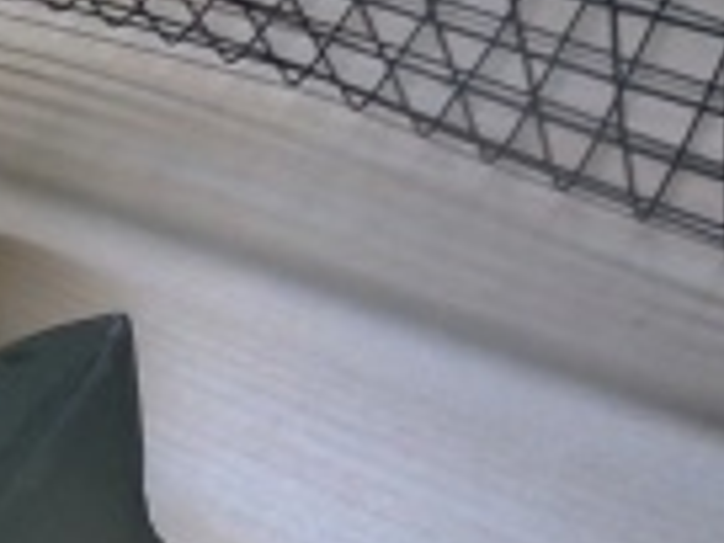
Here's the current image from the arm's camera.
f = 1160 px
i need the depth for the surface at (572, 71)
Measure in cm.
around 17.7 cm

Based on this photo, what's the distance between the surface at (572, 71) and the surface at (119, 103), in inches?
around 3.2 in

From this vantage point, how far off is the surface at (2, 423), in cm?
around 8.3 cm

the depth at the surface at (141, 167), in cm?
around 19.8 cm

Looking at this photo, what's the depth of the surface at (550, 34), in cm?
around 18.9 cm

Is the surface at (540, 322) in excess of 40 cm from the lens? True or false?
false

